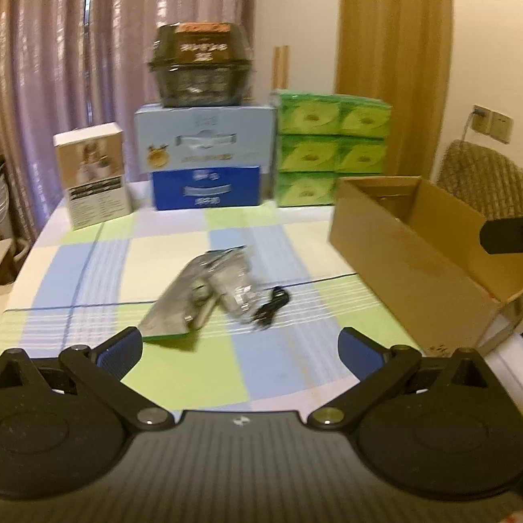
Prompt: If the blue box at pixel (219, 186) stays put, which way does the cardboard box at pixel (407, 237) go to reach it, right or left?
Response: Left

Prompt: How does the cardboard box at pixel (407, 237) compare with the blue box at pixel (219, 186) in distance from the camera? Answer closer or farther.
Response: Closer

